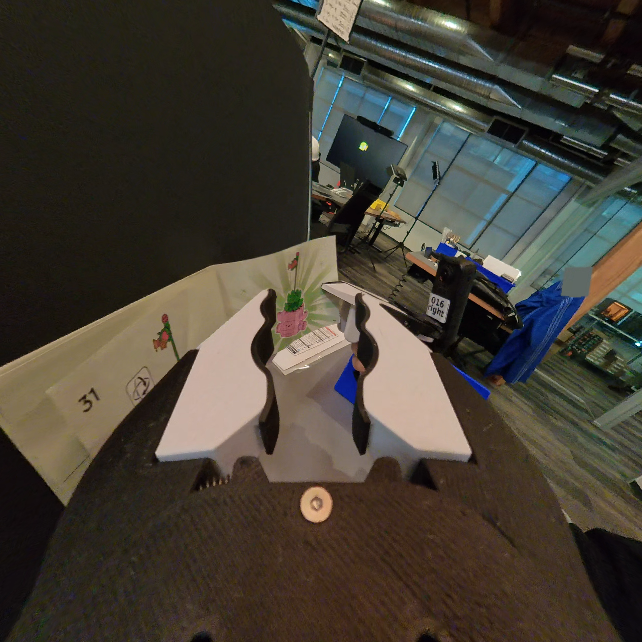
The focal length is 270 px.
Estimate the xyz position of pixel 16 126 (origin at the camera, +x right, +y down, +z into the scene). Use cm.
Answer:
(-9.4, -6.0, 8.3)

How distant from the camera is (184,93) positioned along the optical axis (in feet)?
0.478

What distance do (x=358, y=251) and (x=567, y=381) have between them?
366.4cm

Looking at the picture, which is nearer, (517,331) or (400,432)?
(400,432)

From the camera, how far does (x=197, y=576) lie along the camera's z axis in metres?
0.042

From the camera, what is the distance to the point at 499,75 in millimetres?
3595

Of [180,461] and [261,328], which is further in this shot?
[261,328]

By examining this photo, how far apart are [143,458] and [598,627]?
86 millimetres

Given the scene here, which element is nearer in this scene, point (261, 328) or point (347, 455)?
point (261, 328)

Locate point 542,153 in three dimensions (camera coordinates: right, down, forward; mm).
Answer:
(4018, -3040, 4893)

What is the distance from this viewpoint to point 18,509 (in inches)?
3.96

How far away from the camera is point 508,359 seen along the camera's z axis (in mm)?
1909

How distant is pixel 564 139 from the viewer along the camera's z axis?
409.9cm

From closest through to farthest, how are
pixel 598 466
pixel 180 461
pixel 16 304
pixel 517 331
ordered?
pixel 180 461
pixel 16 304
pixel 517 331
pixel 598 466

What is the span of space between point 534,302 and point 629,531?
5.175 feet

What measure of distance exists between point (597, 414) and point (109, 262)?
16.082 feet

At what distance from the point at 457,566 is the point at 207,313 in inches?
7.26

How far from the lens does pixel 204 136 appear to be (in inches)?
6.51

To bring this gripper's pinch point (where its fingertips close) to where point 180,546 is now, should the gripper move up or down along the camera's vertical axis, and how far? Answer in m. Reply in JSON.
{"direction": "down", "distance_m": 0.052}

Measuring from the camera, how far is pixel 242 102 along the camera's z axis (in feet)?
0.650

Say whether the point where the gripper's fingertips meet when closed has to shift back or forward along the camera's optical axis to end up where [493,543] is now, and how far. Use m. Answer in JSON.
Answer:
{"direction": "back", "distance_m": 0.107}

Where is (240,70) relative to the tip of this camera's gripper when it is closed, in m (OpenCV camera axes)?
(-0.057, -0.163, 0.038)

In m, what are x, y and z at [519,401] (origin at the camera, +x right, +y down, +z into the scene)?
(1.908, 0.771, 2.594)

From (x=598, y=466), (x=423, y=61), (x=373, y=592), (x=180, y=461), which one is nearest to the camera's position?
(x=373, y=592)

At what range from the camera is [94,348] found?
117 millimetres

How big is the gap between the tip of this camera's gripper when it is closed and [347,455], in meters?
0.343

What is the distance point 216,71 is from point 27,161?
0.436 feet
